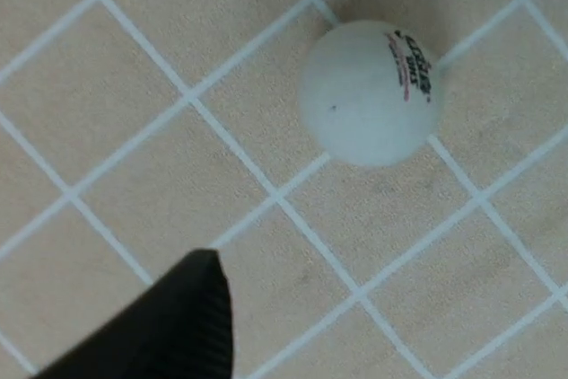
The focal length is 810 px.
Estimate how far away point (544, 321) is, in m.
0.25
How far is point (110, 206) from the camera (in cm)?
24.6
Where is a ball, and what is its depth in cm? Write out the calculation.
Pixel: (369, 83)
Edge pixels: (317, 43), (422, 144)
Apparent span = √((422 - 317)² + (144 - 43)²) = 146 px
Real span ≈ 3.8 cm
Depth = focal length × real span / apparent span = 810 × 3.8 / 146 = 21.1 cm
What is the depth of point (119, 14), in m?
0.24
